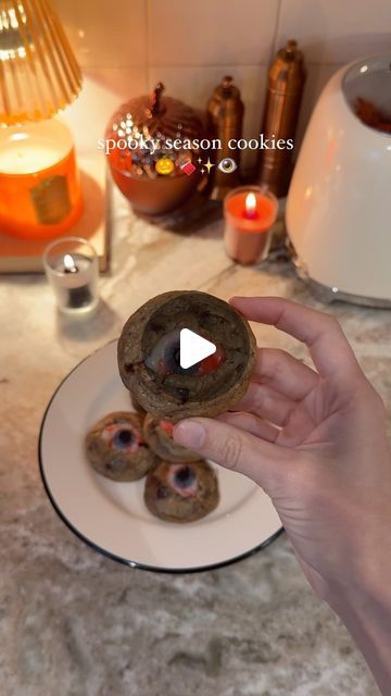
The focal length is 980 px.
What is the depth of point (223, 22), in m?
0.95
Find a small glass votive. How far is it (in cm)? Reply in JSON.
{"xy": [249, 223], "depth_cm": 98.5}
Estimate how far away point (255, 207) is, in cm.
99.5
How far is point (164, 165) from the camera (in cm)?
96.7
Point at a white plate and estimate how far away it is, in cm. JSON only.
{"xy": [124, 500], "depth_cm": 86.2}
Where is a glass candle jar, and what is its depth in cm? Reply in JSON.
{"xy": [73, 274], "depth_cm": 94.2}
